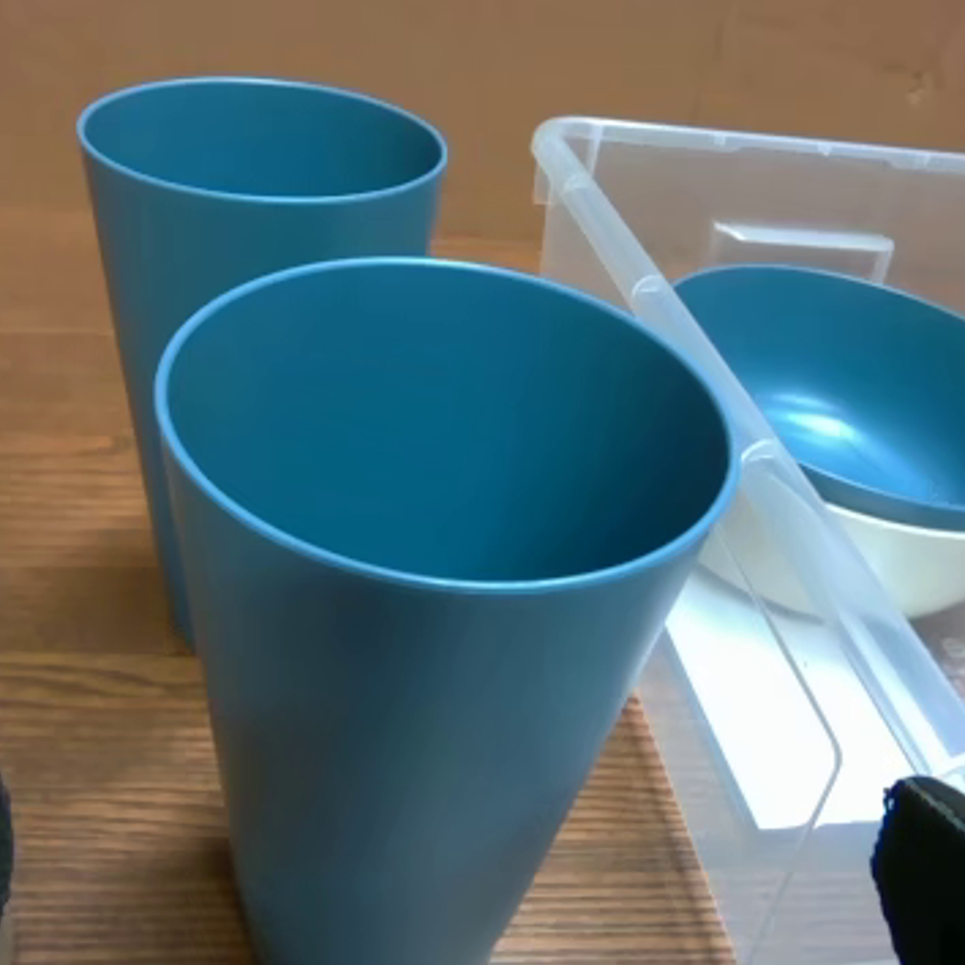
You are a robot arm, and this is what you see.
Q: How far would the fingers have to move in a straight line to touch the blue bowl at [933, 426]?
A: 0.351 m
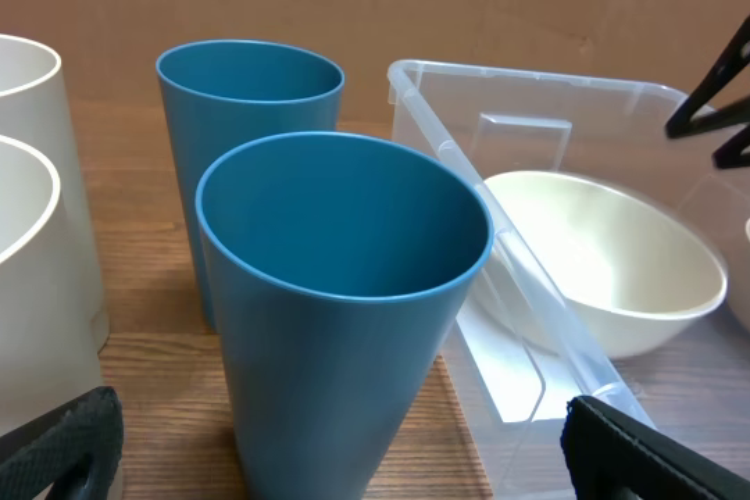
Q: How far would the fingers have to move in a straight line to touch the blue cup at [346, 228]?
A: 0.112 m
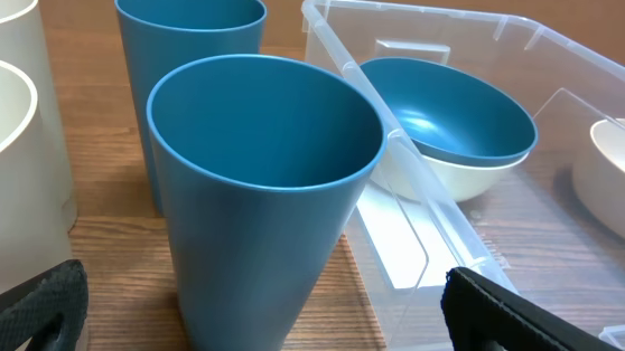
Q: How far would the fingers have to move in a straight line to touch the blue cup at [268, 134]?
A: 0.112 m
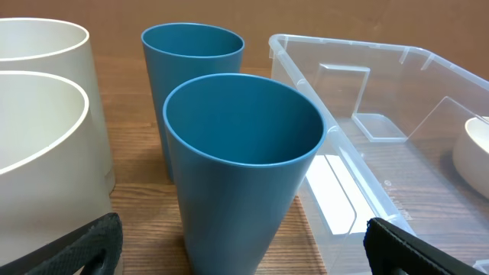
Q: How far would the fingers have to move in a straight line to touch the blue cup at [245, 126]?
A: 0.112 m
